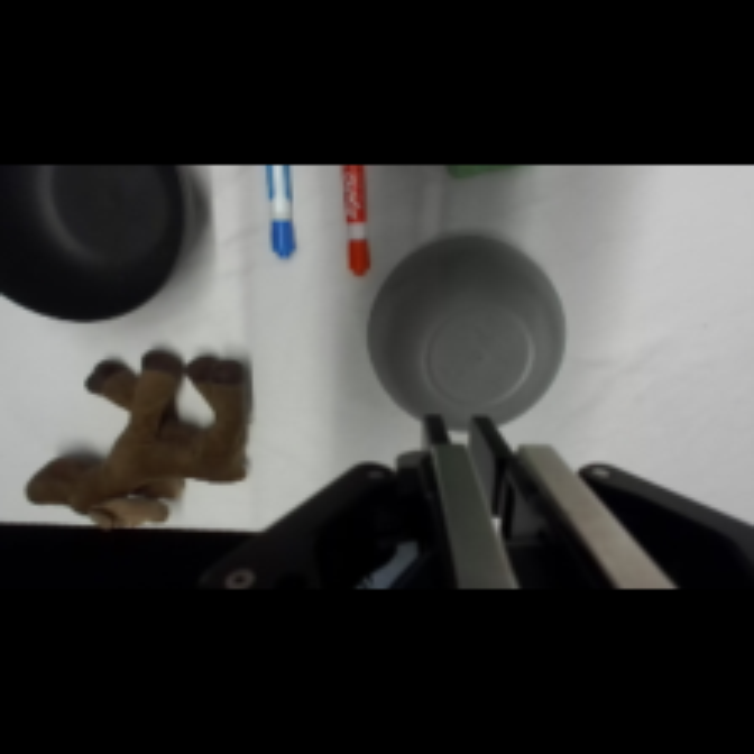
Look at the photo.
(1) the grey bowl at x=469, y=328 how wide
(in centimetres)
Solution: My estimate is 15.8 centimetres.
(2) Tell me how far into the scene the brown toy at x=156, y=439 sits, measured from the camera. (in centimetres)
Solution: Approximately 36.4 centimetres.
(3) The brown toy at x=156, y=439 to the grey bowl at x=469, y=328, how far in centimetres?
Solution: That's roughly 28.9 centimetres.
